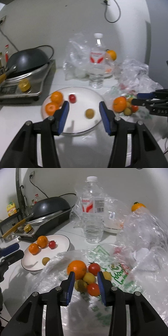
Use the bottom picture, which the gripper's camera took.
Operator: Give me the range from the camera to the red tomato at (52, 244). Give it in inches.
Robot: 10
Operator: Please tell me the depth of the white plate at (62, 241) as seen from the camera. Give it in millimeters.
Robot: 269
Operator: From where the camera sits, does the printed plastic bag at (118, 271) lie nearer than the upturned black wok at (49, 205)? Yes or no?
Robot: yes
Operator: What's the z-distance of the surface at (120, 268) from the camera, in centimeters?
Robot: 18
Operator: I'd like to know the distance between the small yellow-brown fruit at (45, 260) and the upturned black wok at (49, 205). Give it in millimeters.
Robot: 359
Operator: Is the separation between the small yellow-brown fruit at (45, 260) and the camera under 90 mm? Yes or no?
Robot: no
